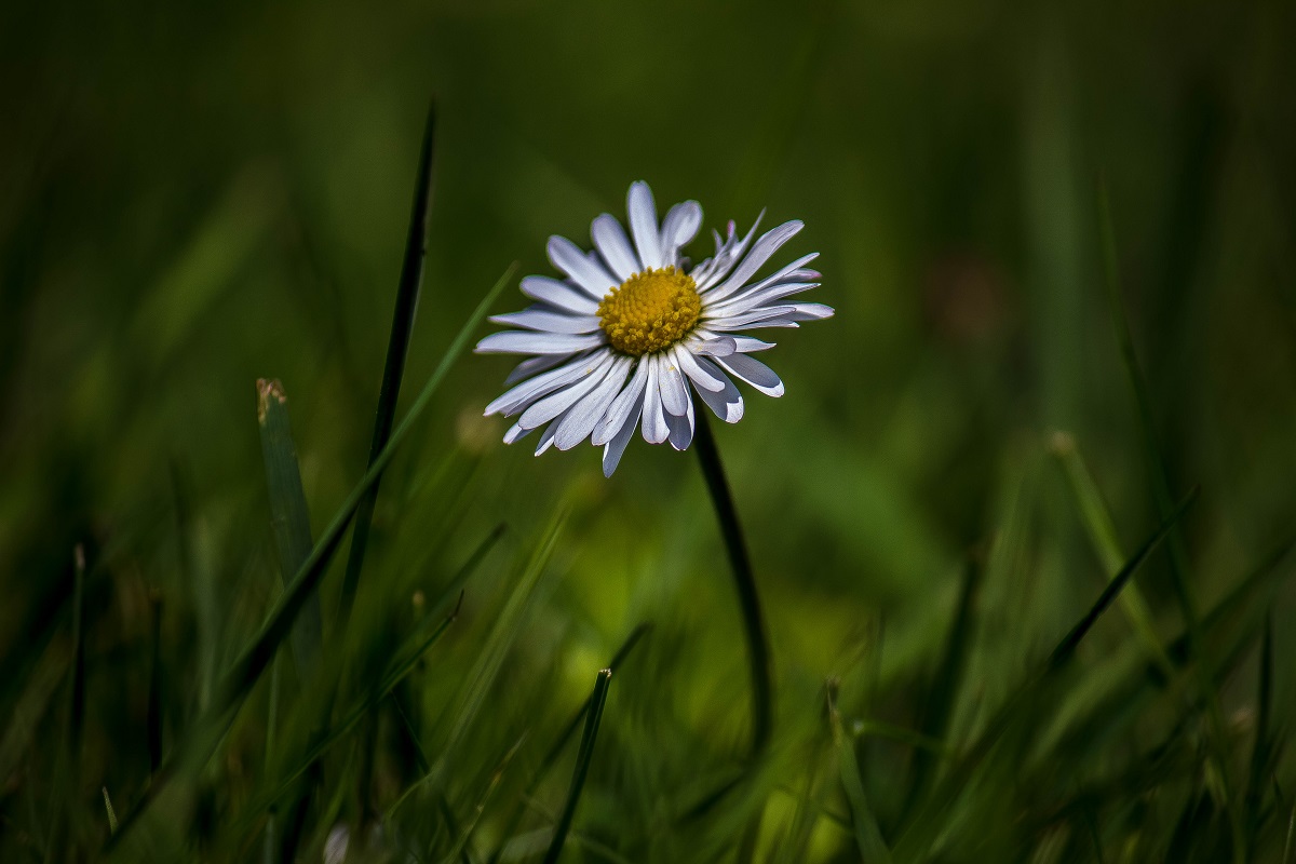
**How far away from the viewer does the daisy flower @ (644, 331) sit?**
About 8.4 centimetres.

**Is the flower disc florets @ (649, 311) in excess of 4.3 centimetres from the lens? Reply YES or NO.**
YES.

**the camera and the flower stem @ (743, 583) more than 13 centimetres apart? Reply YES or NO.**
NO.

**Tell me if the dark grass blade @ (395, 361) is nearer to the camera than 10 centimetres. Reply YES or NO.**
YES.

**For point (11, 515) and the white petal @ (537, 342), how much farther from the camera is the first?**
About 2.1 centimetres.

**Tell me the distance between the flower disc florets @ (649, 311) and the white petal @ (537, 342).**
About 0.9 centimetres.

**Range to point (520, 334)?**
About 8.9 centimetres.

